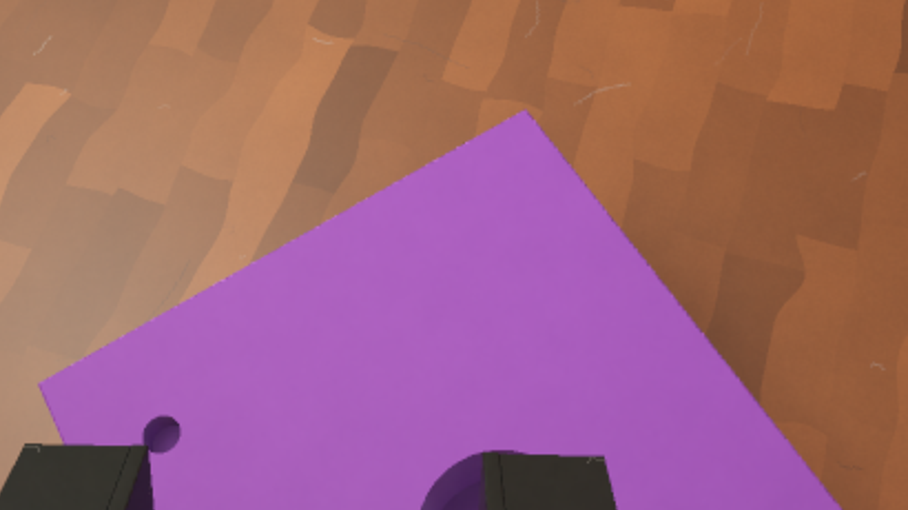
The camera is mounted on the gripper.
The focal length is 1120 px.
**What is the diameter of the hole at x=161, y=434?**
0.7 centimeters

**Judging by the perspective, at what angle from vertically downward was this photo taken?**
26°

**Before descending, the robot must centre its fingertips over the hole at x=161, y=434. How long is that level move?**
5.1 centimeters

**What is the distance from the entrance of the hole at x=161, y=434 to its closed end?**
0.6 centimeters

